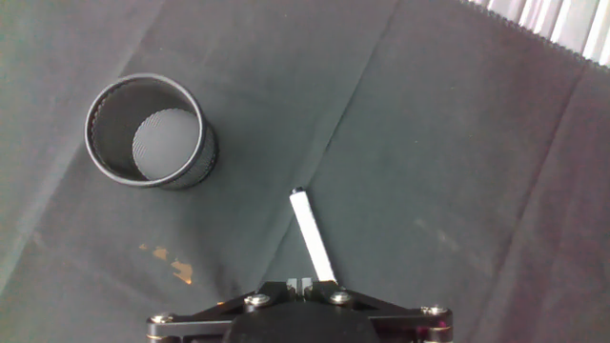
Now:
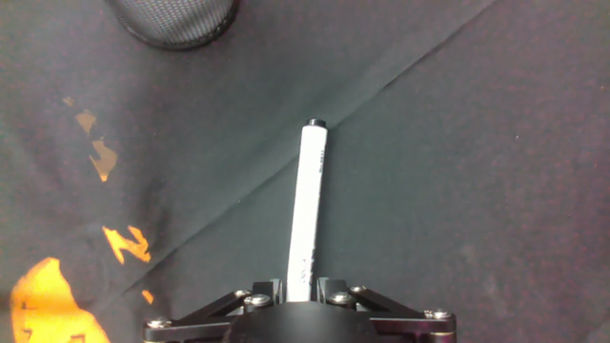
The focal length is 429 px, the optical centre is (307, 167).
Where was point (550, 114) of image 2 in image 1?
[474, 127]
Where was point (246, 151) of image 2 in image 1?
[259, 225]
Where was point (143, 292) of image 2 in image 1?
out of view
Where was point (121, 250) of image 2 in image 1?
hidden
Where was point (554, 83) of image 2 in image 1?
[470, 102]
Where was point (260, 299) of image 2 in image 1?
on the gripper
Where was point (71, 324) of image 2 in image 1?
out of view
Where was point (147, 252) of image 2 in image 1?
hidden
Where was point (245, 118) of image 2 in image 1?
[251, 200]
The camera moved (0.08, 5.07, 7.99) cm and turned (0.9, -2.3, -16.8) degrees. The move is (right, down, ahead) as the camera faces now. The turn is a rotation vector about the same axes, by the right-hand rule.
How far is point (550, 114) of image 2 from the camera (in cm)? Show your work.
Match in image 1: (474, 127)
Lens distortion: small
With the camera's turn undone = (474, 127) rotated by (-0.9, 2.3, 16.8) degrees = (497, 186)
Disparity in y = 186 - 114 = 72 px
Pixels from centre = 186 - 167 = 19 px
Depth = (focal length * move down - pixels from centre * move ahead) / disparity = (429 * 5.07 - 19 * 7.99) / 72 = (2175.03 - 151.81) / 72 = 2023.22 / 72 = 28.1 cm
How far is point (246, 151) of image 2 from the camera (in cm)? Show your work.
Match in image 1: (259, 225)
Lens distortion: small
With the camera's turn undone = (259, 225) rotated by (-0.9, 2.3, 16.8) degrees = (260, 218)
Disparity in y = 218 - 151 = 67 px
Pixels from centre = 218 - 167 = 51 px
Depth = (focal length * move down - pixels from centre * move ahead) / disparity = (429 * 5.07 - 51 * 7.99) / 67 = (2175.03 - 407.49) / 67 = 1767.54 / 67 = 26.4 cm
